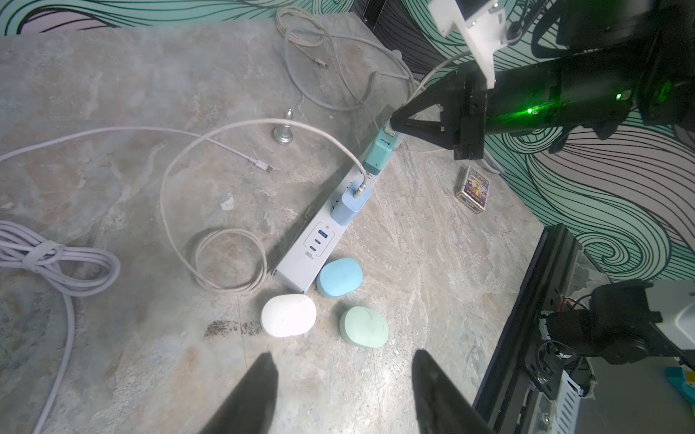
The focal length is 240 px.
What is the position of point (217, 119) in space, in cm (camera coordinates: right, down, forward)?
(-18.4, -13.9, 35.5)

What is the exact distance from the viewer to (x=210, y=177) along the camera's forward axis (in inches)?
12.44

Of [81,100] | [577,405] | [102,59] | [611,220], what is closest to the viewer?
[81,100]

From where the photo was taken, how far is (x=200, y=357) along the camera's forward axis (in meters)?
0.241

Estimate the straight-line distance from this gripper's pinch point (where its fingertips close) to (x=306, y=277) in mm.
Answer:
188

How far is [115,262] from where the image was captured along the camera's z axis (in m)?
0.227

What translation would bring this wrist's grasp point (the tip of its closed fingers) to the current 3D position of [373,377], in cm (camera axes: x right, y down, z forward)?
(3.7, 12.7, 20.0)

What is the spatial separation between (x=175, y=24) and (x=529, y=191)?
82.5cm

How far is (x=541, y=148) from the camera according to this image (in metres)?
0.576

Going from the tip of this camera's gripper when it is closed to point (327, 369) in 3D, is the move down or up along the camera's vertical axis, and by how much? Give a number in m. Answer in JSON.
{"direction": "down", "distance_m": 0.109}

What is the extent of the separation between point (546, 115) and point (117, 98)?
0.484 meters

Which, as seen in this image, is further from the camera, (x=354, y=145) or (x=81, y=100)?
(x=354, y=145)

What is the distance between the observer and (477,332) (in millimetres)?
380

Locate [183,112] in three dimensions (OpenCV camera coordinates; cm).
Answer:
(-22.2, -14.2, 33.9)

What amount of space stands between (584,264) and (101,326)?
2.815 feet

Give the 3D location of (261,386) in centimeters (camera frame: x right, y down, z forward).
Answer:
(-2.5, 4.7, 7.5)

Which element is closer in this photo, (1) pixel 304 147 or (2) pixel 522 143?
(1) pixel 304 147

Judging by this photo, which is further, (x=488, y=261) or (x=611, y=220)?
(x=611, y=220)

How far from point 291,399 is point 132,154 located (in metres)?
0.321

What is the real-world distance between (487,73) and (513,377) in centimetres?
40.1

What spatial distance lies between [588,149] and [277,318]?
0.700 m

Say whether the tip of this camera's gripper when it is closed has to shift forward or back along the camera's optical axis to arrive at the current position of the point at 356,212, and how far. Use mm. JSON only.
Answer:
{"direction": "forward", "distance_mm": 197}

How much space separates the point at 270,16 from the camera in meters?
0.502

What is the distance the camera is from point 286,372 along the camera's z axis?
263 millimetres

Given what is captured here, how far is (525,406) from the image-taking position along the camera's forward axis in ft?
1.171

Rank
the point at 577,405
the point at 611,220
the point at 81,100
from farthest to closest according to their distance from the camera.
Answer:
the point at 611,220 → the point at 577,405 → the point at 81,100

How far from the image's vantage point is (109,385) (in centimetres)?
21.1
